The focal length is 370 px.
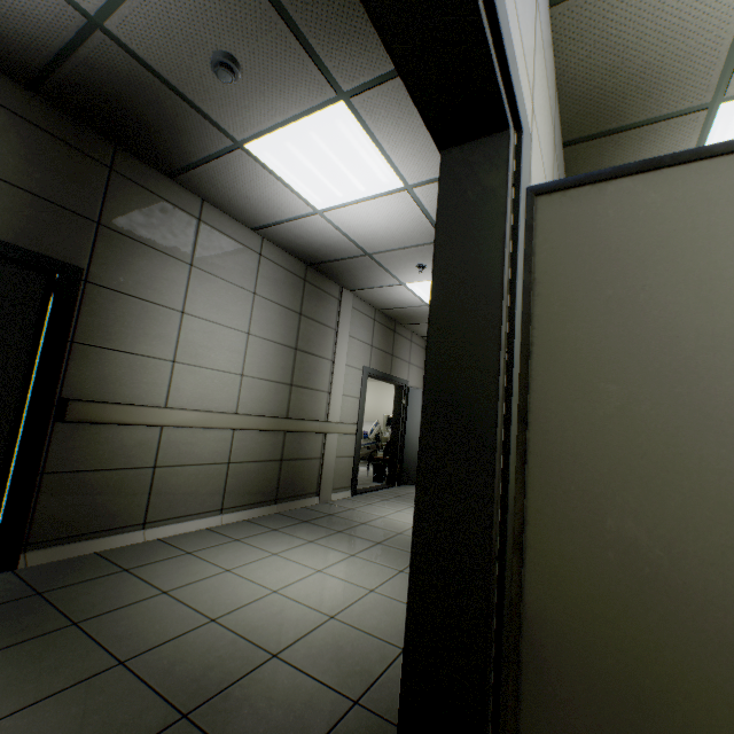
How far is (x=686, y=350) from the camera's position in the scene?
2.77 feet

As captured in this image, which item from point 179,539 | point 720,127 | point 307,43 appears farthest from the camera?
point 179,539

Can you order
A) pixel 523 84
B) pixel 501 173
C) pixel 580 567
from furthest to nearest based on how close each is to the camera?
pixel 523 84, pixel 501 173, pixel 580 567

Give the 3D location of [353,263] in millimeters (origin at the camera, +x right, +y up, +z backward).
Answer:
(-175, 1378, -4871)

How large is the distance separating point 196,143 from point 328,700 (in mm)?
3715

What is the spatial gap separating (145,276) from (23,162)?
1033 millimetres

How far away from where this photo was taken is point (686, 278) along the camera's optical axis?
868 mm

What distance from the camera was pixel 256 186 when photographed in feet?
11.2

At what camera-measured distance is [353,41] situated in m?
2.03

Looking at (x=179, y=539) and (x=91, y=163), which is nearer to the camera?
(x=91, y=163)

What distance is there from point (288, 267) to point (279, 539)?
3230 millimetres

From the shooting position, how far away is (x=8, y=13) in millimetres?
2055

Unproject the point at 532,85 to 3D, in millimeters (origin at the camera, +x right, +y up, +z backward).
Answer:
(602, 1023, -1333)

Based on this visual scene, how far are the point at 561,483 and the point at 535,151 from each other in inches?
47.9

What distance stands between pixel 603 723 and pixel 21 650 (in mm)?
2432

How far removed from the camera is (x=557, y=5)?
69.3 inches

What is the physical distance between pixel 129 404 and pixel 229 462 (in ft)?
4.25

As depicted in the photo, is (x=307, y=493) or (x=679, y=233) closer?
(x=679, y=233)

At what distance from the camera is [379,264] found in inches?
191

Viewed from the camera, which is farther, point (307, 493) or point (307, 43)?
point (307, 493)

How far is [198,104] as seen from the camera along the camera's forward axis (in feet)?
8.38

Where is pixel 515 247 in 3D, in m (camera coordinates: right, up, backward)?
(0.40, 0.32, -0.99)

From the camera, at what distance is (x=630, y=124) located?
2385 millimetres
